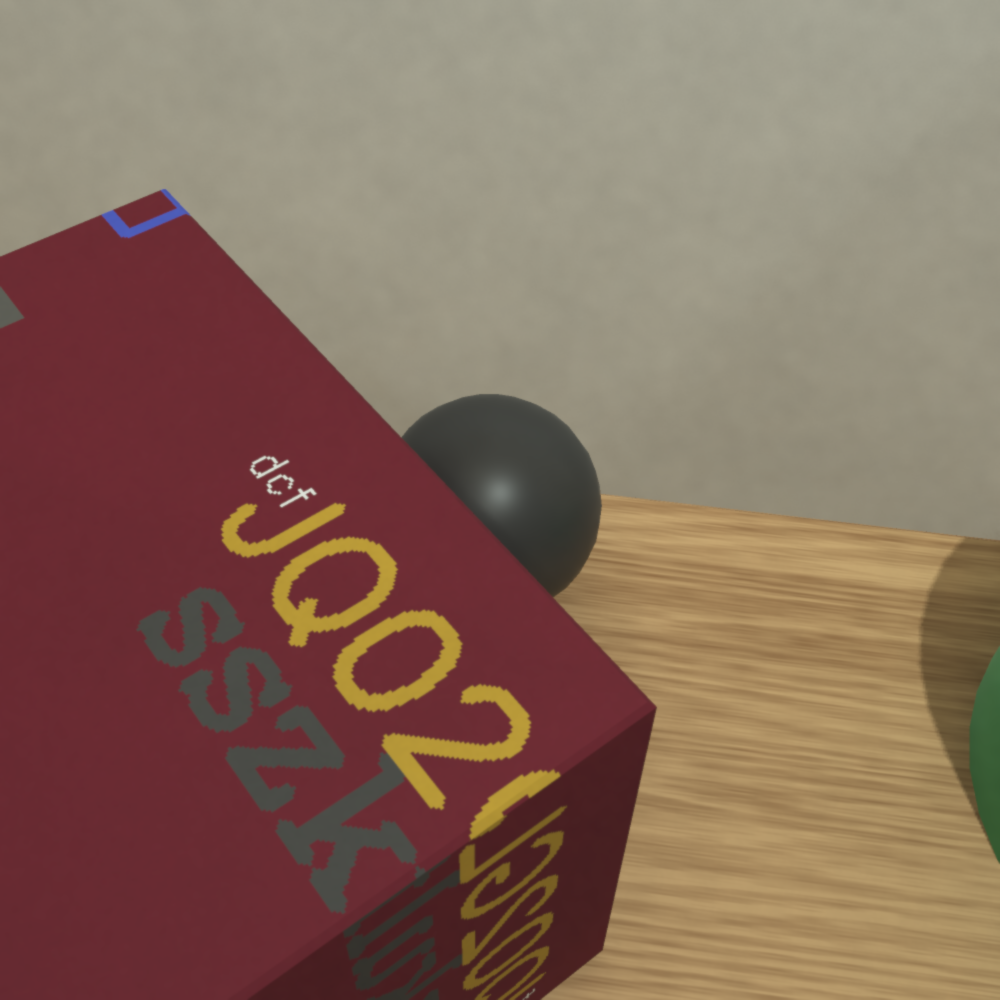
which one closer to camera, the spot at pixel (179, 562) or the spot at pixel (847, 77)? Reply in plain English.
The closer one is the spot at pixel (179, 562).
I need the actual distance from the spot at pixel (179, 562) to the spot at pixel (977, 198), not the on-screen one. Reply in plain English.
My estimate is 53.6 cm.
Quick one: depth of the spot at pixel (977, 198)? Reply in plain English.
Around 58.9 cm.
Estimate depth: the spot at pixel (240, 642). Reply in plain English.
It's roughly 13.9 cm from the lens.
